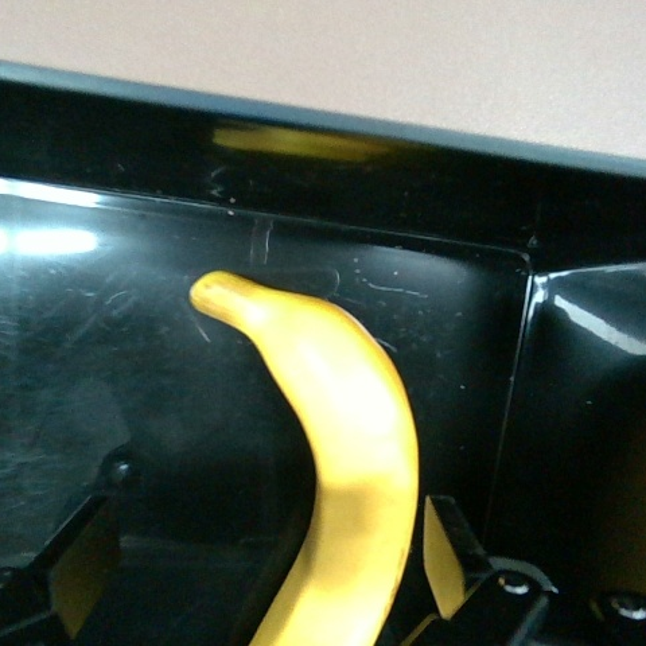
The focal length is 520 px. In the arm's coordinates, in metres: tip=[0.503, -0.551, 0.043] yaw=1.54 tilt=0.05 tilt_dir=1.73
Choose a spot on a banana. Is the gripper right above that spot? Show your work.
Banana: at (341, 382)
Spot straight below the gripper: (273, 475)
Offset right in the picture ≈ 0.025 m
Offset up in the picture ≈ 0.043 m
Picture right, in the arm's axes = (cos(yaw), sin(yaw)) = (cos(1.54), sin(1.54)) = (0.031, 1.000)
Picture up, in the arm's axes = (-sin(yaw), cos(yaw)) = (-1.000, 0.031)
Move = offset right × picture right + offset up × picture up = 0.025 × (0.031, 1.000) + 0.043 × (-1.000, 0.031) = (-0.042, 0.026) m
Target = tip + move = (0.503, -0.551) + (-0.042, 0.026) = (0.461, -0.525) m
Length of the move = √((-0.042)² + 0.026²) = 0.049 m
Lined up (within 0.02 m)? 0.049 ≥ 0.02, so no
